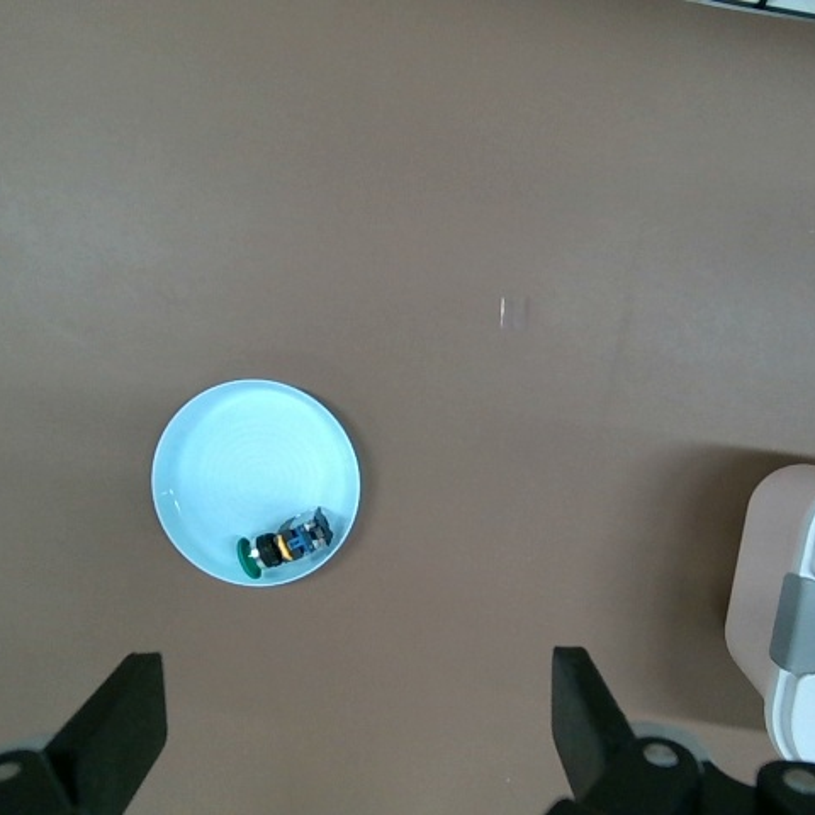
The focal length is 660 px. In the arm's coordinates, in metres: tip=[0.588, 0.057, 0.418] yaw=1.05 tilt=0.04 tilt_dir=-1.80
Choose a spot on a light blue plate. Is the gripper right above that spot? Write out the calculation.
Light blue plate: at (238, 467)
Spot straight below the gripper: (410, 437)
Offset right in the image: about -0.155 m
Offset up in the image: about -0.024 m
Image right, in the arm's axes = (cos(yaw), sin(yaw)) = (cos(1.05), sin(1.05)) = (0.498, 0.867)
Image up, in the arm's axes = (-sin(yaw), cos(yaw)) = (-0.867, 0.498)
Move = offset right * image right + offset up * image up = -0.155 * (0.498, 0.867) + (-0.024) * (-0.867, 0.498) = (-0.056, -0.146) m
New position = tip + move = (0.588, 0.057) + (-0.056, -0.146) = (0.532, -0.089) m
Distance to move = sqrt((-0.056)^2 + (-0.146)^2) = 0.156 m
Lined up (within 0.02 m)? 0.156 >= 0.02, so no
